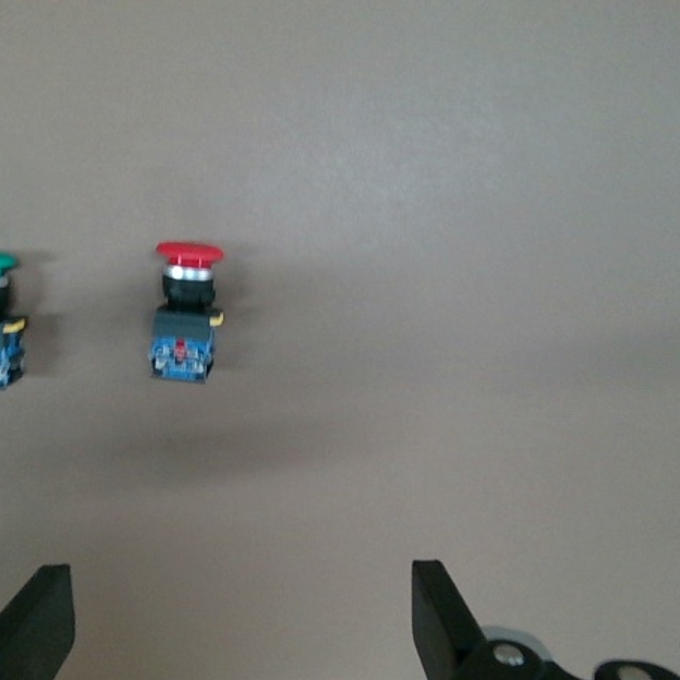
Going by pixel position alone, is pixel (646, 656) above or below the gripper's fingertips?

below

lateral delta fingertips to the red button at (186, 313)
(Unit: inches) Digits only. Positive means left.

1.6

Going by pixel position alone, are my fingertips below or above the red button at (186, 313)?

below

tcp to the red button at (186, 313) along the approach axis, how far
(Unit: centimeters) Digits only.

18.0

